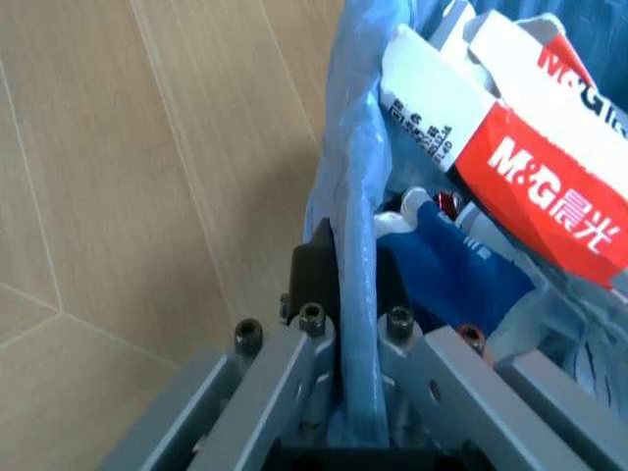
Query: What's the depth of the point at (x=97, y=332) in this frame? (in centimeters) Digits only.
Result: 30.5
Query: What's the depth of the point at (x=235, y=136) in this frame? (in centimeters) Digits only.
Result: 36.6
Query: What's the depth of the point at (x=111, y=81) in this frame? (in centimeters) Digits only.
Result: 35.9
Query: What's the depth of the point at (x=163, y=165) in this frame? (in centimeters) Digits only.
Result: 34.9
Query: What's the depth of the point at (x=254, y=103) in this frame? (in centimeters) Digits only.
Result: 37.7
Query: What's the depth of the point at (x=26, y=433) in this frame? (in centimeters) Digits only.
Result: 27.6
